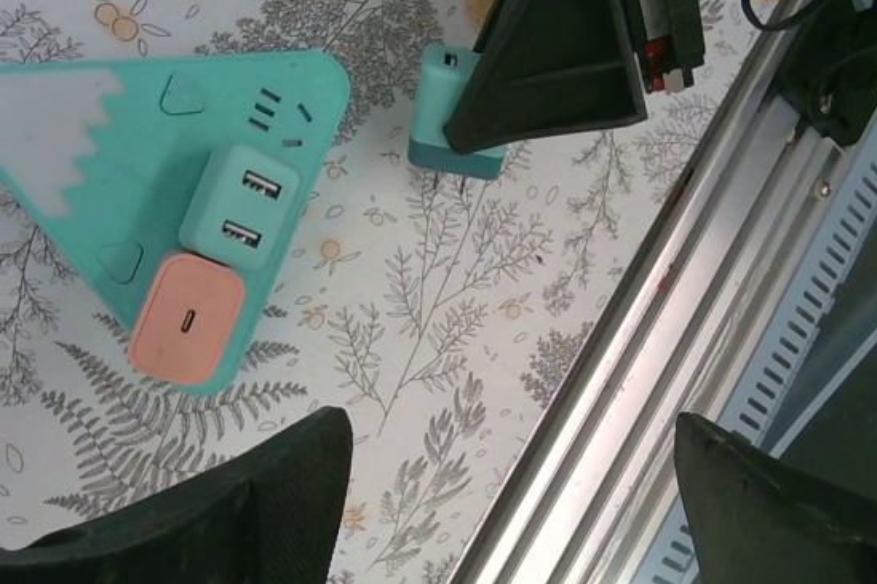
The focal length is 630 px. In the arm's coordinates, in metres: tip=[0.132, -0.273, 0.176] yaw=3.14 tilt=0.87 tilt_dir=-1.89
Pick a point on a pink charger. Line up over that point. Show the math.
Pink charger: at (194, 303)
Spot straight below the gripper: (396, 365)
Offset right in the picture ~ -0.080 m
Offset up in the picture ~ 0.029 m
Picture right, in the arm's axes = (cos(yaw), sin(yaw)) = (cos(3.14), sin(3.14)) = (-1.000, 0.002)
Picture up, in the arm's axes = (-sin(yaw), cos(yaw)) = (-0.002, -1.000)
Move = offset right * picture right + offset up * picture up = -0.080 * (-1.000, 0.002) + 0.029 * (-0.002, -1.000) = (0.080, -0.029) m
New position = tip + move = (0.132, -0.273) + (0.080, -0.029) = (0.212, -0.302) m
Distance to move = sqrt(0.080**2 + (-0.029)**2) = 0.085 m
Already lined up (within 0.02 m)? 0.085 >= 0.02, so no
